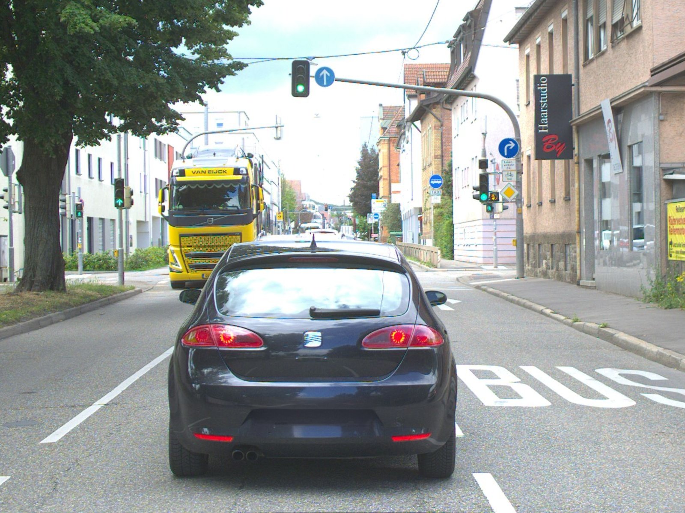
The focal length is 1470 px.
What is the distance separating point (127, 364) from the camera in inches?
676

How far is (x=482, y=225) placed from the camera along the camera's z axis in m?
63.0

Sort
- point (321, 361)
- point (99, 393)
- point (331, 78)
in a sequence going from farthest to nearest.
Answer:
point (331, 78) → point (99, 393) → point (321, 361)

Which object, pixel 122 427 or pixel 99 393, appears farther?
pixel 99 393

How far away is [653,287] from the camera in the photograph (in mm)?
27939

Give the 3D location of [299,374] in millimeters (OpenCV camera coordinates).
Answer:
(-241, 651, 8163)

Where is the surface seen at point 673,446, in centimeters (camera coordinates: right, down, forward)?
(240, 137, 1062)

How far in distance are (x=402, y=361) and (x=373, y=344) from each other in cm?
19

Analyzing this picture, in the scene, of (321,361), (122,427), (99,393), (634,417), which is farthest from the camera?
(99,393)

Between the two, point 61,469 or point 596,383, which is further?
point 596,383

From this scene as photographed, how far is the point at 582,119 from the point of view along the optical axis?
3454 centimetres

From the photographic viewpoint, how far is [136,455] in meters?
10.1

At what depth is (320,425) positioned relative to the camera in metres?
8.15

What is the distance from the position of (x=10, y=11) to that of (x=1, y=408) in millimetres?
17608

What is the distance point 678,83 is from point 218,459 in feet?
51.8

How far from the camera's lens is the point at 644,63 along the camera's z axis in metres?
28.5

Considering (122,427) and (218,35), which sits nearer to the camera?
(122,427)

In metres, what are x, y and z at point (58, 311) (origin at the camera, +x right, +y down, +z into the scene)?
(-5.22, 1.01, 26.96)

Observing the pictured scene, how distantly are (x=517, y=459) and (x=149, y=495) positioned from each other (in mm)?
2767

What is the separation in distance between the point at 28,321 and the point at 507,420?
14.0m

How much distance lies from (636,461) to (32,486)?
399 cm

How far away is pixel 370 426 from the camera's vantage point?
317 inches

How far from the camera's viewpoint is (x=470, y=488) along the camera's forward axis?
876 centimetres
